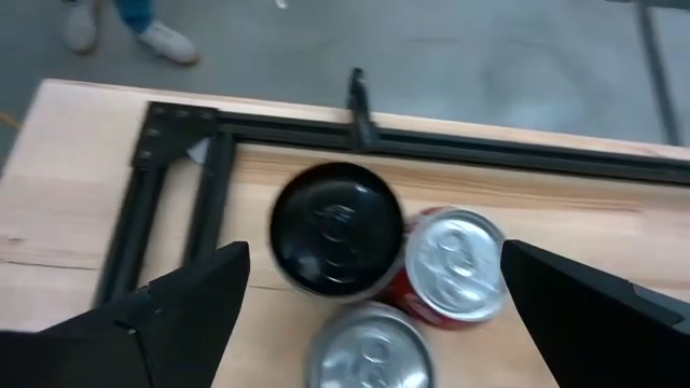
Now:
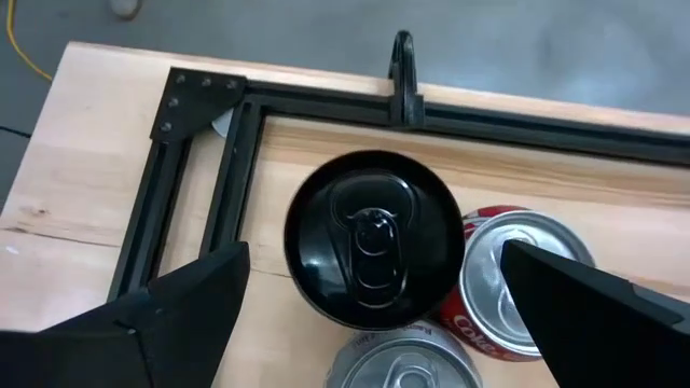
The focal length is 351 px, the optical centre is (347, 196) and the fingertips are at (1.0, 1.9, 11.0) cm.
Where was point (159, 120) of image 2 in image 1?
[138, 149]
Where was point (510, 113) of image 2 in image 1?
[454, 136]
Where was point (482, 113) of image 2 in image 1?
[430, 137]
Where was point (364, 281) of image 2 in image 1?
[332, 261]
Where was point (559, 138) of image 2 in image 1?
[496, 156]
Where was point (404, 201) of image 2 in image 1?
[361, 200]
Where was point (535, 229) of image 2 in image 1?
[467, 222]
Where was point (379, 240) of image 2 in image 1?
[342, 230]
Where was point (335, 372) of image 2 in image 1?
[312, 351]
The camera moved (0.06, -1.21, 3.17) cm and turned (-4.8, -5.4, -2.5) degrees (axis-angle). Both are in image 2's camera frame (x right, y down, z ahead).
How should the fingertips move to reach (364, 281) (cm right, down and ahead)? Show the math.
Match in image 1: (332, 261)
Lens distortion: small
Without the rotation = (332, 261) rotated by (4.8, 5.4, 2.5) degrees = (363, 231)
Disparity in y = 231 - 281 = -50 px
Pixels from centre = 231 - 196 = 35 px
Depth = (focal length * move down - pixels from centre * move ahead) / disparity = (351 * (-1.21) - 35 * 3.17) / (-50) = (-424.71 - 110.95) / (-50) = -535.66 / (-50) = 10.7 cm
Right of the camera = (x - centre x) * depth / focal length = (364 - 347) * 10.7 / 351 = 0.5 cm
Down from the camera = (y - centre y) * depth / focal length = (281 - 196) * 10.7 / 351 = 2.6 cm
From the fingertips = (right, down, depth) - fingertips = (0.5, 2.6, 10.7) - (1.0, 1.9, 11.0) = (-0.5, 0.7, -0.3) cm
Would the fingertips close on that exact spot? yes
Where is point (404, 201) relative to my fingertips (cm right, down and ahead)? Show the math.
Match in image 1: (361, 200)
Lens distortion: small
Without the rotation = (361, 200) rotated by (4.8, 5.4, 2.5) degrees = (395, 172)
Disparity in y = 172 - 201 = -29 px
Pixels from centre = 172 - 196 = -24 px
Depth = (focal length * move down - pixels from centre * move ahead) / disparity = (351 * (-1.21) - (-24) * 3.17) / (-29) = (-424.71 - (-76.08)) / (-29) = -348.63 / (-29) = 12.0 cm
Right of the camera = (x - centre x) * depth / focal length = (404 - 347) * 12.0 / 351 = 1.9 cm
Down from the camera = (y - centre y) * depth / focal length = (201 - 196) * 12.0 / 351 = 0.2 cm
From the fingertips = (right, down, depth) - fingertips = (1.9, 0.2, 12.0) - (1.0, 1.9, 11.0) = (0.9, -1.7, 1.0) cm
Would the fingertips close on that exact spot? no
